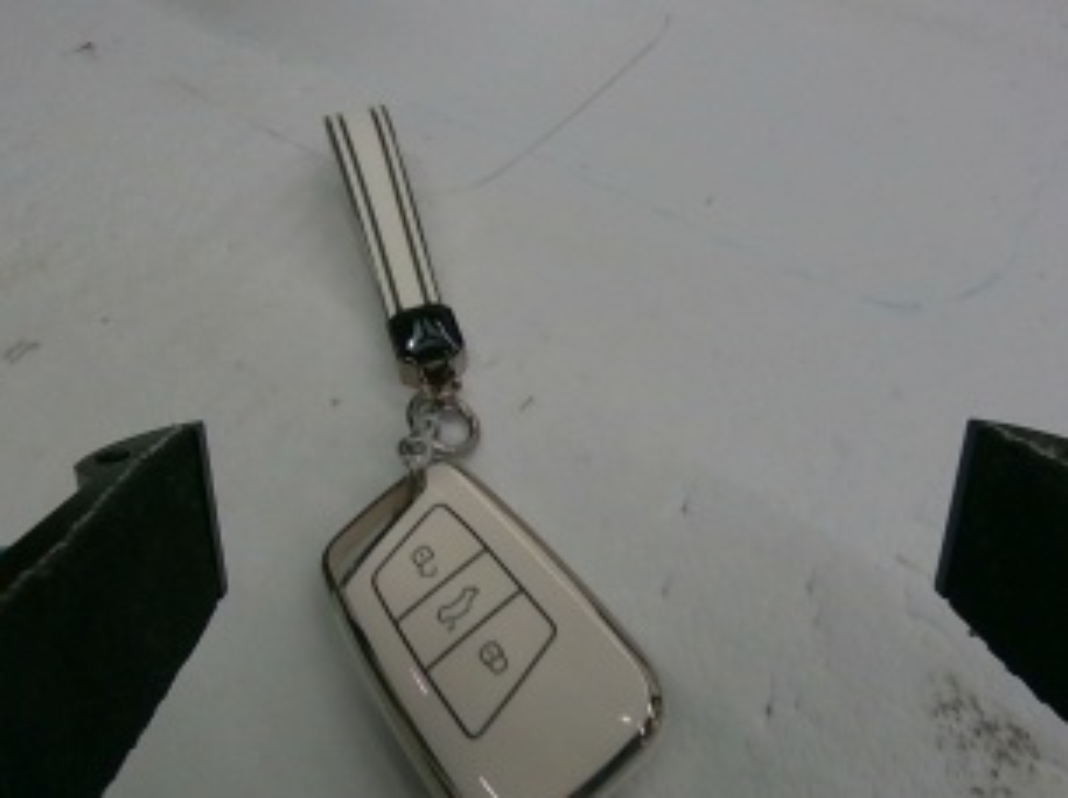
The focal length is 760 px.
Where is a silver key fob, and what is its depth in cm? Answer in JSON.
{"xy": [516, 684], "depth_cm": 12.4}
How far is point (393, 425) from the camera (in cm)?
17.2
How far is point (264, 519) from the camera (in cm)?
15.9
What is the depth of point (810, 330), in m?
0.185
